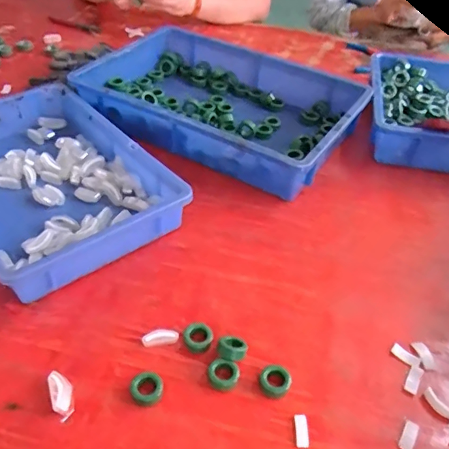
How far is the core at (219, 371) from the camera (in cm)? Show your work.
Edge pixels: (222, 358), (222, 390)
Actual size: about 3.2 cm
Apparent size = 390 - 358 = 32 px
Focal length: about 480 px
Distance from the camera = focal length * actual size / apparent size = 480 * 3.2 / 32 = 48.0 cm
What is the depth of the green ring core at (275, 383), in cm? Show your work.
Edge pixels: (258, 380), (291, 380)
Actual size: about 3.3 cm
Apparent size = 291 - 258 = 33 px
Distance from the camera = focal length * actual size / apparent size = 480 * 3.3 / 33 = 48.0 cm
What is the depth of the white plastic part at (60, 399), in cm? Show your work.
Edge pixels: (55, 370), (63, 422)
Actual size: about 5.0 cm
Apparent size = sqrt((63 - 55)^2 + (422 - 370)^2) = 53 px
Distance from the camera = focal length * actual size / apparent size = 480 * 5.0 / 53 = 45.3 cm
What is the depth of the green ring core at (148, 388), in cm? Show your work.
Edge pixels: (146, 371), (146, 406)
Actual size: about 3.3 cm
Apparent size = 406 - 371 = 35 px
Distance from the camera = focal length * actual size / apparent size = 480 * 3.3 / 35 = 45.3 cm
